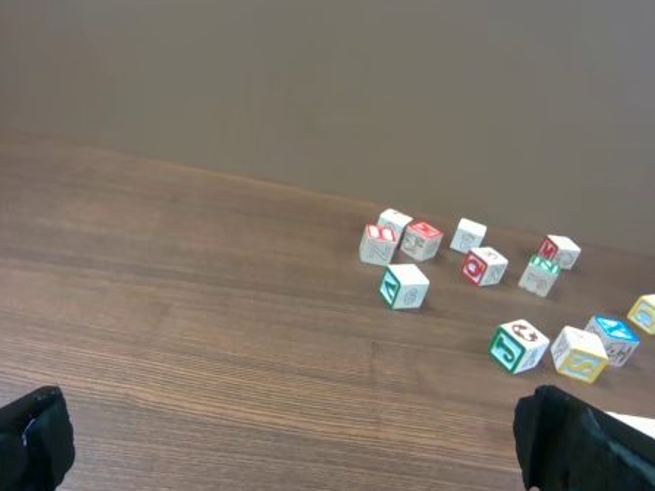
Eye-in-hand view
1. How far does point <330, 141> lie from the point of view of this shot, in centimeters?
60.1cm.
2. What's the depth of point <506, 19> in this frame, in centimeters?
53.4cm.
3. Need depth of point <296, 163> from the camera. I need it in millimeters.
614mm.
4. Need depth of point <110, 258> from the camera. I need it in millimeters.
393mm.
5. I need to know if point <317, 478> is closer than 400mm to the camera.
Yes.
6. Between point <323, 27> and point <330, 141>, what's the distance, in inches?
5.3in.
